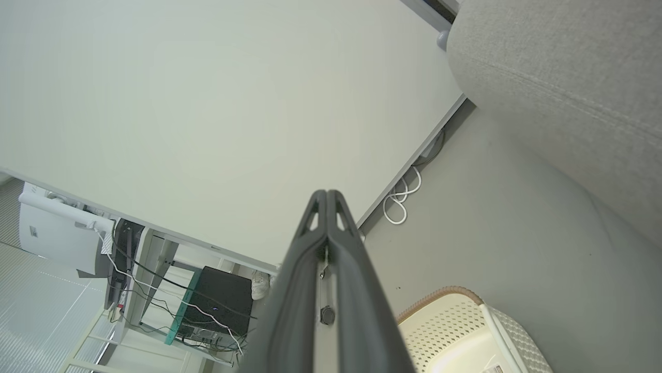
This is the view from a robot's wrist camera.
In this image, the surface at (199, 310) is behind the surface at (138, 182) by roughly 0.935 metres.
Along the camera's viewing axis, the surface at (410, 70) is 0.664 metres out.
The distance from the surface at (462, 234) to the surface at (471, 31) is 0.459 metres.
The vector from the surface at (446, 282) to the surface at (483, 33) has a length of 0.524 metres.
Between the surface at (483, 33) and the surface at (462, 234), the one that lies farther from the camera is the surface at (462, 234).
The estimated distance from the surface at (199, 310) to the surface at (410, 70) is 1.925 metres.
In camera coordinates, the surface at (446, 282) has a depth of 0.600 metres.
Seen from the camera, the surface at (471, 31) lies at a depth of 0.322 metres.
